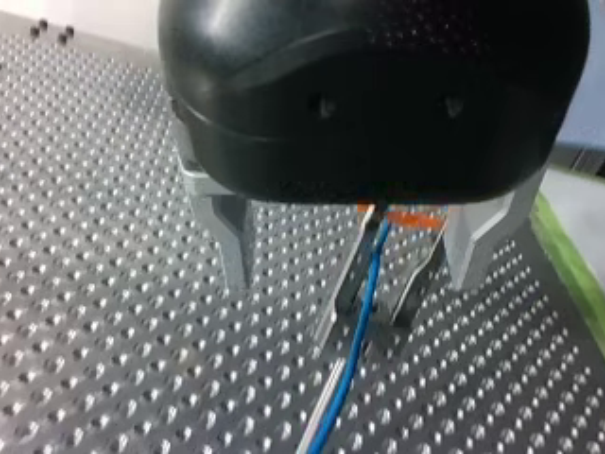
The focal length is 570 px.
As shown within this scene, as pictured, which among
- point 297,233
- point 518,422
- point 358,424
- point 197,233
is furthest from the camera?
point 297,233

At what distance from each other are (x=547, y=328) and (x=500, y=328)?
0.154 feet

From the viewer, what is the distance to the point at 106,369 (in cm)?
30.2

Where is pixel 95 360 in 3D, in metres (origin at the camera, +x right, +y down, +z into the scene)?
(-0.109, 0.071, 0.304)

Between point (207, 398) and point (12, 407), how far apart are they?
0.092 meters

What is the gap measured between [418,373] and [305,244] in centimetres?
13.7

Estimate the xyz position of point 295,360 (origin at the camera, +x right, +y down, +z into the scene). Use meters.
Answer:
(-0.004, 0.081, 0.346)

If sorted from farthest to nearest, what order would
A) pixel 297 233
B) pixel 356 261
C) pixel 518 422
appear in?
pixel 297 233
pixel 518 422
pixel 356 261

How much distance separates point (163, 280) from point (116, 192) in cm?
10.5

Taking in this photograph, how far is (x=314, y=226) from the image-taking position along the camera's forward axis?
0.477 metres

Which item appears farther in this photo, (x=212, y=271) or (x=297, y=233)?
(x=297, y=233)

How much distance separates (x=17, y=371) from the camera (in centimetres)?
28.6

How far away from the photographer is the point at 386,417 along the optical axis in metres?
0.329

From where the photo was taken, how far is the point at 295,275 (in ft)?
1.360

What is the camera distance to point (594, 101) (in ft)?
2.874

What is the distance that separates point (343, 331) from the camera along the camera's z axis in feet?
0.649

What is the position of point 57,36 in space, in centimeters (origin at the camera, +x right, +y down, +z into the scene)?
(-27.4, -21.2, 65.6)

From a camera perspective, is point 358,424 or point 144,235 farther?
point 144,235

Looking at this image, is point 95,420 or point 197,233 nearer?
point 95,420

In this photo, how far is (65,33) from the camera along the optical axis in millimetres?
670

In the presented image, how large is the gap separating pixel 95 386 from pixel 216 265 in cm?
12.8

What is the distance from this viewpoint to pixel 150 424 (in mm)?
281

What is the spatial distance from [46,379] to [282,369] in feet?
0.414
